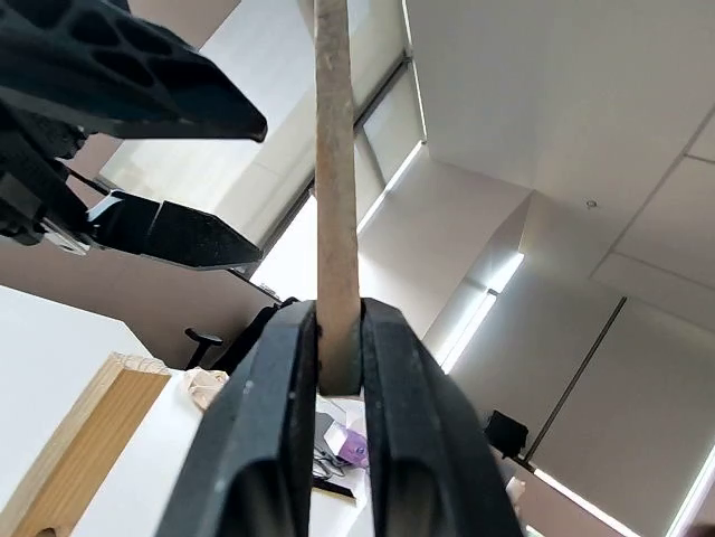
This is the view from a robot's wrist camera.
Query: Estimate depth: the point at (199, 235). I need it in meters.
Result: 0.175
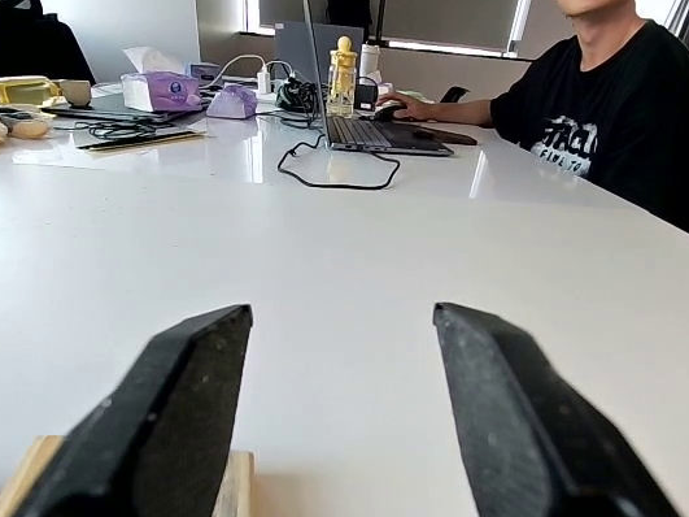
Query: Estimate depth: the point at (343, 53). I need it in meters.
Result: 1.057
